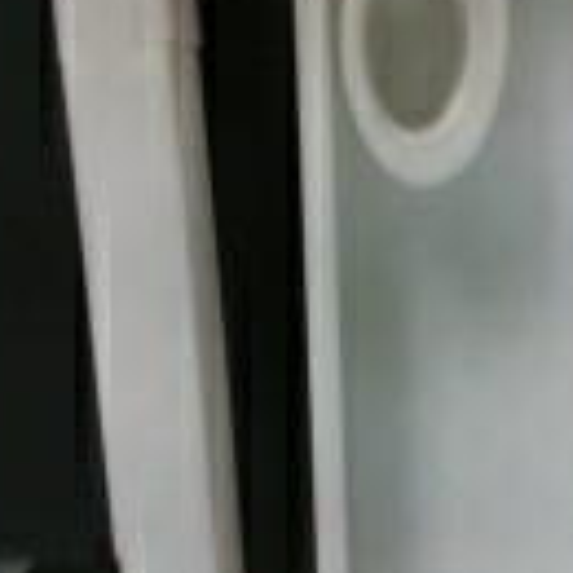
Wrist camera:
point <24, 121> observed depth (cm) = 17
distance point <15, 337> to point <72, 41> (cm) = 5
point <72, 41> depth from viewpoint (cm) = 14
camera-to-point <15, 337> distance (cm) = 17
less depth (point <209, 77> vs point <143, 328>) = point <143, 328>
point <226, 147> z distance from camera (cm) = 17
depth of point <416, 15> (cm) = 15
